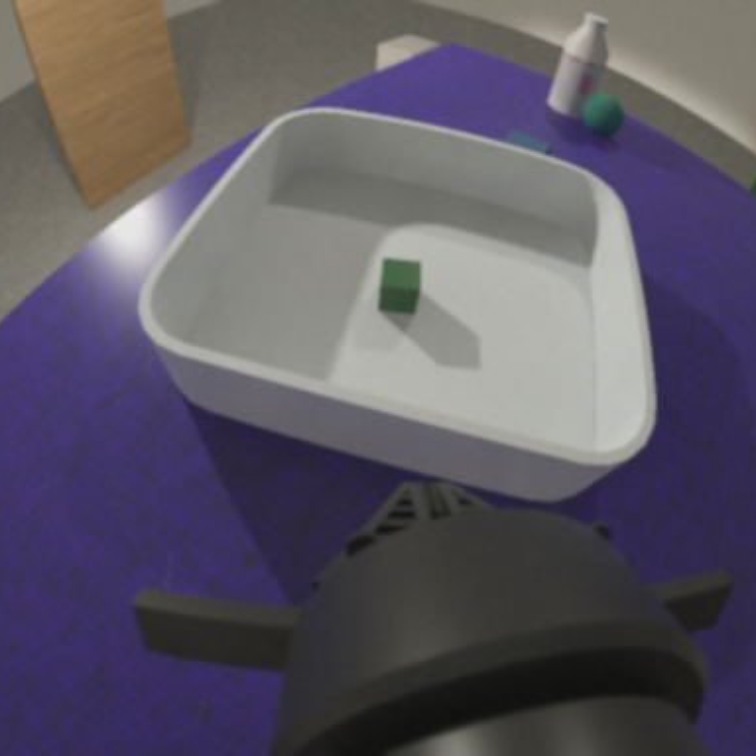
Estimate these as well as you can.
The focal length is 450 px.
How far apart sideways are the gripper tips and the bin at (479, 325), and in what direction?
right by 5.9 cm
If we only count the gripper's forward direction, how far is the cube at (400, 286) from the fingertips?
16.9 cm
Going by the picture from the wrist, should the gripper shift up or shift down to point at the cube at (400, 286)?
up
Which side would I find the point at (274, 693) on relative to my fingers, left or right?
left
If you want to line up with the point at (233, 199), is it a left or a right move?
left
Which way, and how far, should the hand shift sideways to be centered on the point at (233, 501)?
left by 8.9 cm
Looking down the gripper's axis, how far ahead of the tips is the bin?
18.5 cm
